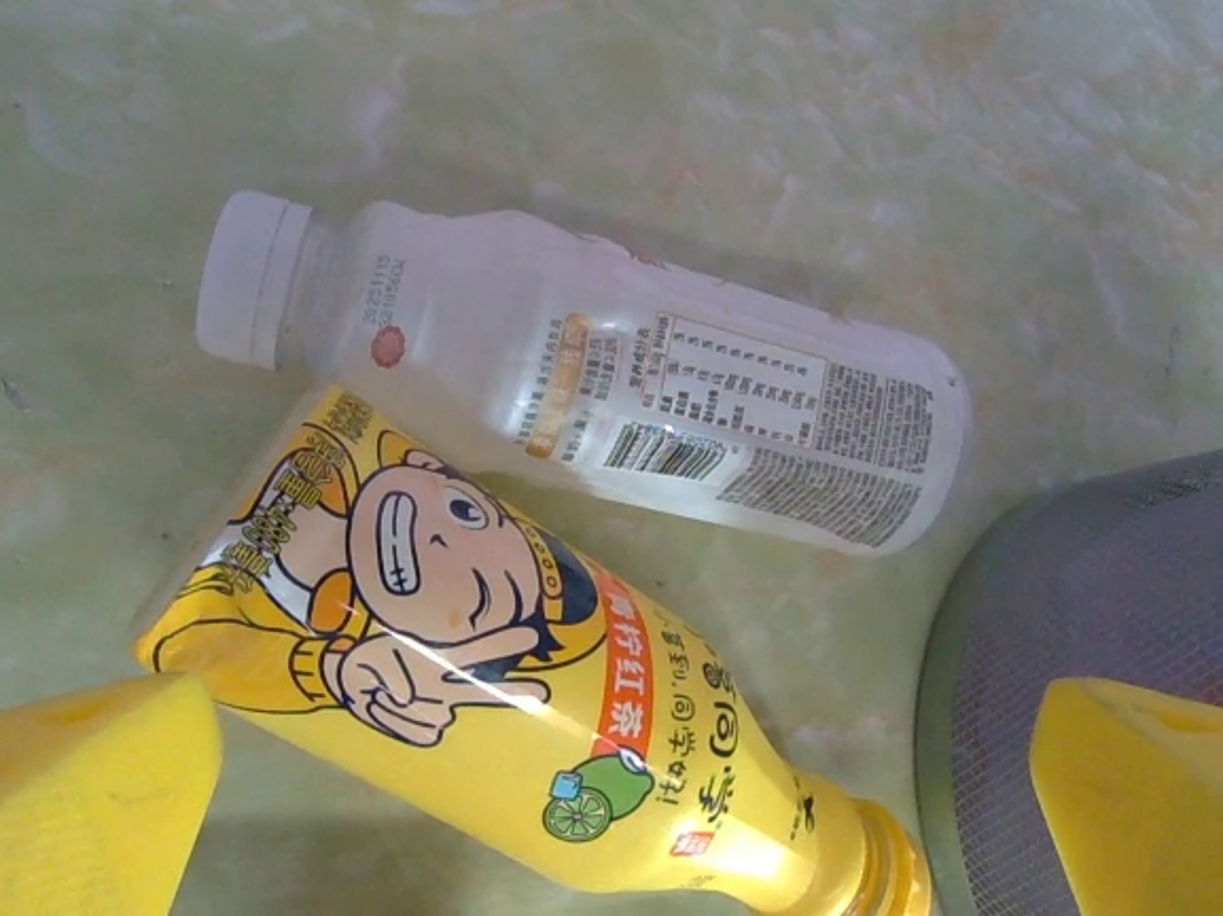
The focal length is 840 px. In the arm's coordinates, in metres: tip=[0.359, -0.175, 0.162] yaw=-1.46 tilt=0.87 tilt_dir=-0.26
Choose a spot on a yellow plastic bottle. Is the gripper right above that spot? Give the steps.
Yellow plastic bottle: pixel (376, 609)
Where the gripper would land: (479, 656)
Error right in the image ≈ -0.020 m
Error up in the image ≈ 0.008 m
Image right, in the arm's axes = (cos(yaw), sin(yaw)) = (cos(-1.46), sin(-1.46)) = (0.111, -0.994)
Image up, in the arm's axes = (-sin(yaw), cos(yaw)) = (0.994, 0.111)
Move = error right * image right + error up * image up = -0.020 * (0.111, -0.994) + 0.008 * (0.994, 0.111) = (0.006, 0.021) m
Goal = tip + move = (0.359, -0.175) + (0.006, 0.021) = (0.365, -0.154) m
Distance to move = sqrt(0.006^2 + 0.021^2) = 0.022 m
Lined up (within 0.02 m)? 0.022 >= 0.02, so no
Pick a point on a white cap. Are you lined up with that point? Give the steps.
White cap: pixel (259, 232)
Where the gripper would land: (479, 656)
Error right in the image ≈ -0.050 m
Error up in the image ≈ 0.090 m
Image right, in the arm's axes = (cos(yaw), sin(yaw)) = (cos(-1.46), sin(-1.46)) = (0.111, -0.994)
Image up, in the arm's axes = (-sin(yaw), cos(yaw)) = (0.994, 0.111)
Move = error right * image right + error up * image up = -0.050 * (0.111, -0.994) + 0.090 * (0.994, 0.111) = (0.084, 0.060) m
Goal = tip + move = (0.359, -0.175) + (0.084, 0.060) = (0.443, -0.115) m
Distance to move = sqrt(0.084^2 + 0.060^2) = 0.103 m
Lined up (within 0.02 m)? 0.103 >= 0.02, so no
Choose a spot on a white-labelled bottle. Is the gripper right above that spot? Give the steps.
White-labelled bottle: pixel (560, 359)
Where the gripper would land: (479, 656)
Error right in the image ≈ 0.017 m
Error up in the image ≈ 0.065 m
Image right, in the arm's axes = (cos(yaw), sin(yaw)) = (cos(-1.46), sin(-1.46)) = (0.111, -0.994)
Image up, in the arm's axes = (-sin(yaw), cos(yaw)) = (0.994, 0.111)
Move = error right * image right + error up * image up = 0.017 * (0.111, -0.994) + 0.065 * (0.994, 0.111) = (0.066, -0.010) m
Goal = tip + move = (0.359, -0.175) + (0.066, -0.010) = (0.425, -0.185) m
Distance to move = sqrt(0.066^2 + (-0.010)^2) = 0.067 m
Lined up (within 0.02 m)? 0.067 >= 0.02, so no
